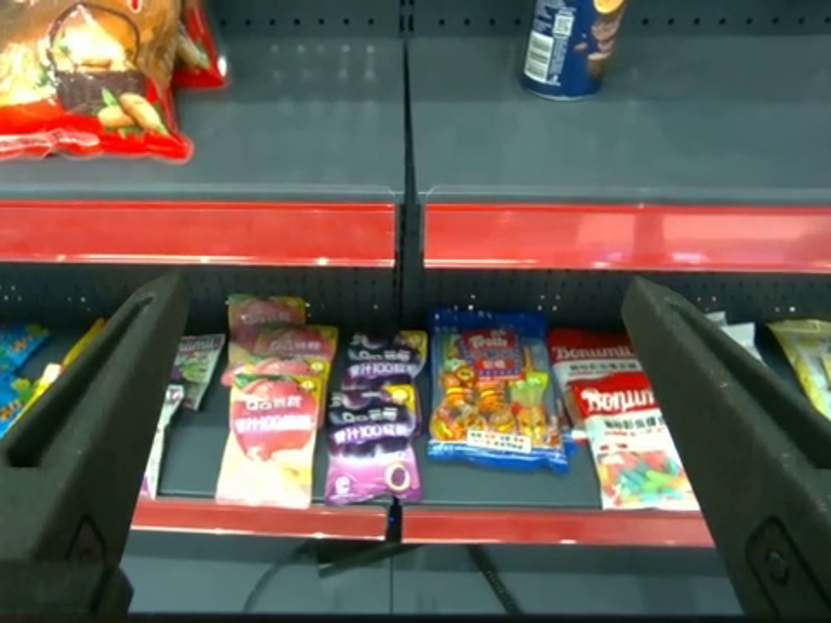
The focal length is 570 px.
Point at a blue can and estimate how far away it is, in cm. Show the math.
Location: (566, 44)
Opposite edges: (528, 37), (611, 53)
Apparent span = √((611 - 528)² + (53 - 37)²) = 85 px
Real span ≈ 6.3 cm
Distance from the camera = focal length · real span / apparent span = 570 · 6.3 / 85 = 42.2 cm
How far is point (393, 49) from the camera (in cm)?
53.5
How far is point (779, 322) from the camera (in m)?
0.822
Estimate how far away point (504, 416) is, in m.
0.678
